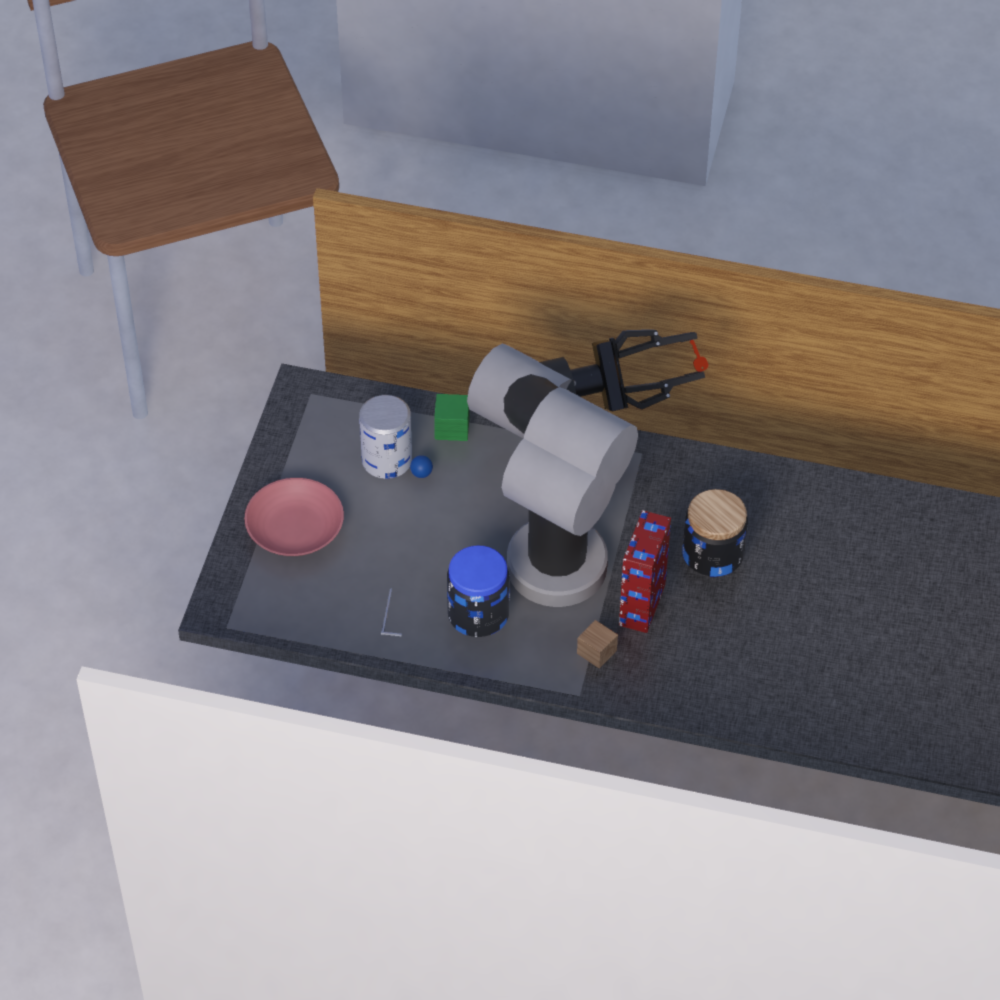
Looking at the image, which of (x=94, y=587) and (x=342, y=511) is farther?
(x=94, y=587)

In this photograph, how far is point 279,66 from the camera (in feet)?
16.11

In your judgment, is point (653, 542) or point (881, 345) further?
point (881, 345)

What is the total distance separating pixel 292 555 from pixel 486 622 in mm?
303

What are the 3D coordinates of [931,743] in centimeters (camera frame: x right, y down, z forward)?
(58.7, 33.1, 370.9)

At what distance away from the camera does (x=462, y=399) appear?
13.195 ft

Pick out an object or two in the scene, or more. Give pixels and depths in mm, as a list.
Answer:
- box (644, 571): 3713 mm
- ball (421, 466): 3967 mm

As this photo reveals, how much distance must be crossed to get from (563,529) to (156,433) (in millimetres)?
1424

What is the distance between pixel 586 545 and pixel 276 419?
541mm

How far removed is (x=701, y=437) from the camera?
14.423 feet

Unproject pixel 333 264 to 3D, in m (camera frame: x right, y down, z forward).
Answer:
(-0.262, -0.370, 4.284)

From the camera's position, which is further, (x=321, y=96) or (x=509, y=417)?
(x=321, y=96)

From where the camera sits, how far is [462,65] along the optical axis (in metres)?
5.27

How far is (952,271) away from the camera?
17.158 ft

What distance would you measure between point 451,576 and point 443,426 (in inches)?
13.42

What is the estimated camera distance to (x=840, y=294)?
4064mm

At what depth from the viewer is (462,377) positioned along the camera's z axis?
442.3cm

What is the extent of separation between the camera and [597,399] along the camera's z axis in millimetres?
4385
